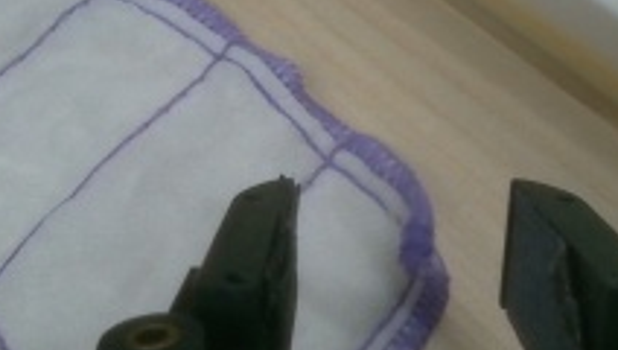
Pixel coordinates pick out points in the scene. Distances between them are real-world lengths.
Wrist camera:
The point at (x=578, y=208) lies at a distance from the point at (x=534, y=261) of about one centimetre.
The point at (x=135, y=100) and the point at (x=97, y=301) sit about five centimetres from each other.
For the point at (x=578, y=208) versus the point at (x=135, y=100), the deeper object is the point at (x=135, y=100).
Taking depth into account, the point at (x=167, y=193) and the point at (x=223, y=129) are two centimetres apart.
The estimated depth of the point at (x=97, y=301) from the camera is fifteen centimetres.
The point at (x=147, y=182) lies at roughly sixteen centimetres from the camera.
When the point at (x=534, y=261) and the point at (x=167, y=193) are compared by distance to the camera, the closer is the point at (x=534, y=261).
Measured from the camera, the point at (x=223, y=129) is sixteen centimetres away.
